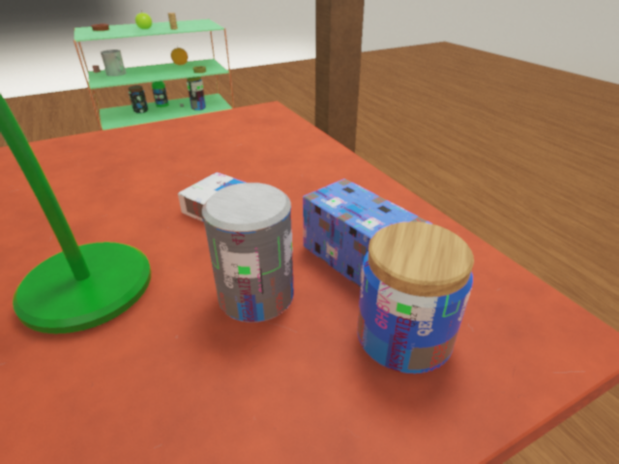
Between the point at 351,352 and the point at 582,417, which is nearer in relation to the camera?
the point at 351,352

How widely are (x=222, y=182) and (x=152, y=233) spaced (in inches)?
4.35

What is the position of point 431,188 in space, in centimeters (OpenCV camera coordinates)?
(71.1, -25.0, 240.6)

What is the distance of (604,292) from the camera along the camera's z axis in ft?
5.569

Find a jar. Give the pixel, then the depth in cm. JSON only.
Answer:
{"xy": [413, 296], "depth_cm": 29.0}

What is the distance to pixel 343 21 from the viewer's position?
72.36 inches

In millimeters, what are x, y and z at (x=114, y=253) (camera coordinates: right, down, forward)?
(-207, 23, 439)

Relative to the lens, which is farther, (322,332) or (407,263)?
(322,332)

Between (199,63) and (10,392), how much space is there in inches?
75.55

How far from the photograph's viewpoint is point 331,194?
440 millimetres

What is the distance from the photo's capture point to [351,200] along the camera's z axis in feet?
1.411

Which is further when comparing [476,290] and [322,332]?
[476,290]

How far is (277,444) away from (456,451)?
0.125 m

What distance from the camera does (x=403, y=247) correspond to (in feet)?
1.020

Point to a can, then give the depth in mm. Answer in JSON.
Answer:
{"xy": [250, 250], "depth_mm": 330}

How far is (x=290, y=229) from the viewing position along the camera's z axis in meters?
0.355

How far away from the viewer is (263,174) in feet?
2.050

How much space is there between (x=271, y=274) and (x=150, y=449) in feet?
0.503

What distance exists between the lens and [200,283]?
16.79 inches
